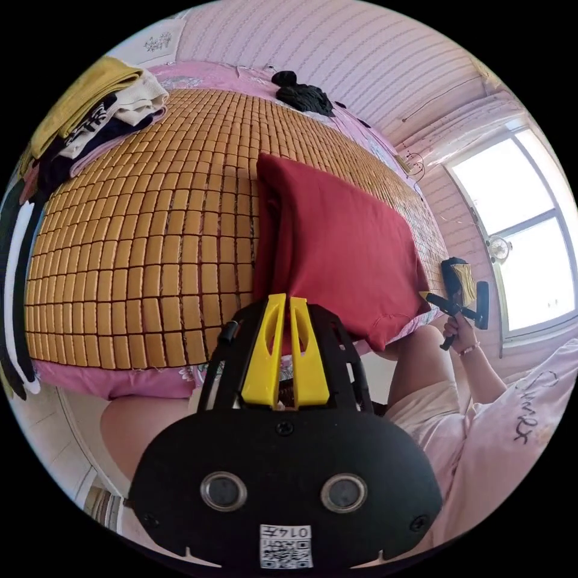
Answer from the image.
Camera-to-point (x=410, y=362) range? Use a full sentence. Relative to the camera, point (x=410, y=362) sits at a depth of 15.0 in.
From this vantage point, how far off is point (x=233, y=299)? Use a full sentence. From where the picture was taken, point (x=233, y=299) is about 7.8 in away.
From point (x=402, y=357), how far is point (x=205, y=215)? Tell me briefly. The distance separating point (x=402, y=357) and point (x=205, y=215) is roughly 23.3 in.
how far point (x=151, y=207) from point (x=432, y=207)
Use a full sentence. Taking depth into account, point (x=151, y=207) and point (x=432, y=207) are 87.6 in apart.
which of point (x=402, y=357) and point (x=151, y=207) does the camera see from farther away
Use a full sentence. From the camera's viewpoint, the farther of point (x=402, y=357) and point (x=151, y=207) is point (x=402, y=357).
Is point (x=432, y=207) nearer than 100 in to the camera or not? Return a boolean. True
Depth of point (x=171, y=240) from the viewer? Use a full sentence. The estimated depth of point (x=171, y=240) from the camera is 6.8 in.
